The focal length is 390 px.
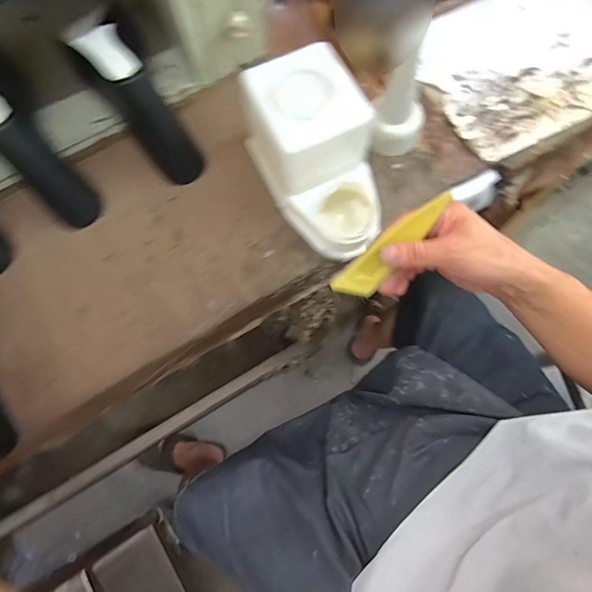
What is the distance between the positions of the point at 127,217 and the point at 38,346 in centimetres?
17.7

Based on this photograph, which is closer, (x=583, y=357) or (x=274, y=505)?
(x=583, y=357)

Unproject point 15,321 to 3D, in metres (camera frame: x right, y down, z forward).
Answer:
(-0.308, 0.028, 0.430)

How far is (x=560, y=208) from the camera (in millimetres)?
1189

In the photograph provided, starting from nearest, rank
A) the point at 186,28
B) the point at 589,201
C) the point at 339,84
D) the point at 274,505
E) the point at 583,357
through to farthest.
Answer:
the point at 583,357 < the point at 339,84 < the point at 186,28 < the point at 274,505 < the point at 589,201

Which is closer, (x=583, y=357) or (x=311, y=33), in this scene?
(x=583, y=357)

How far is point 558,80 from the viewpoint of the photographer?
52.2cm

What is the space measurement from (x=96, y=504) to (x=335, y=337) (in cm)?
73.7

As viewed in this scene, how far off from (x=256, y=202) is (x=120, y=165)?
186mm

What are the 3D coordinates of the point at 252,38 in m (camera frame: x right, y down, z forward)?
(-0.058, -0.344, 0.523)

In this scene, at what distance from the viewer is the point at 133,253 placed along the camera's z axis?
46.9 centimetres

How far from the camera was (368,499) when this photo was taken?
51.5cm

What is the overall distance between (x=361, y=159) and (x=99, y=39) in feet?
1.046

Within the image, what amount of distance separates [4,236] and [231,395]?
0.635 meters

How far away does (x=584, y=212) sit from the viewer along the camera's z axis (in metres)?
1.195

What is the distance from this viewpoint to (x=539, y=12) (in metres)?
0.549

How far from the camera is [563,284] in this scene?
336mm

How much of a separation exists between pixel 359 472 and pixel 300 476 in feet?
0.289

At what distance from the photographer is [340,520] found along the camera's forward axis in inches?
19.45

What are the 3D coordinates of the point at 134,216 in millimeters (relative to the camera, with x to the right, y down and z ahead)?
(-199, -98, 483)

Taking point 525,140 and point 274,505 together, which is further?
point 274,505

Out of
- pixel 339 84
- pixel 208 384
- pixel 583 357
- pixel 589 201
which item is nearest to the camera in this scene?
pixel 583 357

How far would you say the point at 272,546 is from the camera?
1.707 ft
